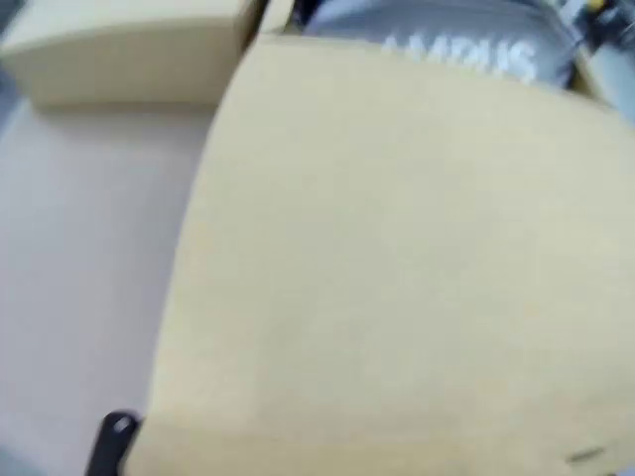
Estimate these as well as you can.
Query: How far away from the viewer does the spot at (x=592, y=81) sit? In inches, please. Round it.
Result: Roughly 7 in.
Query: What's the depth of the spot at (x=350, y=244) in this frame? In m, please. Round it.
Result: Roughly 0.10 m.
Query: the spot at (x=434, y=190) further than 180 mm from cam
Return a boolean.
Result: False
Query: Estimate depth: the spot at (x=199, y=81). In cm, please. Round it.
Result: Roughly 23 cm.
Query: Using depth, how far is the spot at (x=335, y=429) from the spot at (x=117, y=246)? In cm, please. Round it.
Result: Roughly 20 cm.
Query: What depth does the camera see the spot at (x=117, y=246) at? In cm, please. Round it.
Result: Roughly 22 cm.
